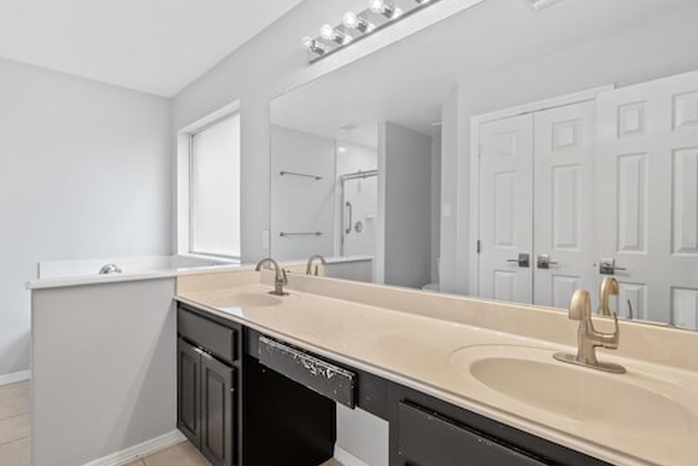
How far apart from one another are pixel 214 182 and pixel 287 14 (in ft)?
5.25

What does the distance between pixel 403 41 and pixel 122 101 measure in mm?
2778

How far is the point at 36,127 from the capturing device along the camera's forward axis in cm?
272

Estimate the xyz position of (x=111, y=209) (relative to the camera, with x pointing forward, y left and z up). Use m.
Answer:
(3.12, 2.12, 0.21)

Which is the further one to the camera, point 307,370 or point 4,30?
point 4,30

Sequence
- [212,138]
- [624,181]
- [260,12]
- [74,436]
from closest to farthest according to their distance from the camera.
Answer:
[624,181] → [74,436] → [260,12] → [212,138]

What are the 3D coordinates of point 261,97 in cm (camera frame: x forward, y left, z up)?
(236, 58, 90)

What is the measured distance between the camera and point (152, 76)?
2.94 metres

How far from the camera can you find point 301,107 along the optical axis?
2.08 m

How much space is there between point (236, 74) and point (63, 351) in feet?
6.64

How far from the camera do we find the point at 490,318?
128 centimetres

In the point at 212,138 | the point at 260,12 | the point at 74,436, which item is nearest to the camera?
the point at 74,436

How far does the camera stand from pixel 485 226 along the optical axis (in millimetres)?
1325

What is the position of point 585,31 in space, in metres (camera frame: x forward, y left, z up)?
(1.11, -0.70, 0.60)

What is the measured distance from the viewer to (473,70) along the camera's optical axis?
53.0 inches

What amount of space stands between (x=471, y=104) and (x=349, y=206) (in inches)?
29.5

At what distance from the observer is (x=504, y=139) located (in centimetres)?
127

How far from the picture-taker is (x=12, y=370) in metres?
2.68

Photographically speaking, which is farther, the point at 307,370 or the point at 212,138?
the point at 212,138

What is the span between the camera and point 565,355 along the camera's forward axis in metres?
1.01

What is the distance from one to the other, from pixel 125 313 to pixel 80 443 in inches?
24.0

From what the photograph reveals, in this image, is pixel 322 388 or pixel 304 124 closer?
pixel 322 388

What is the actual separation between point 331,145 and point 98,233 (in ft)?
7.94
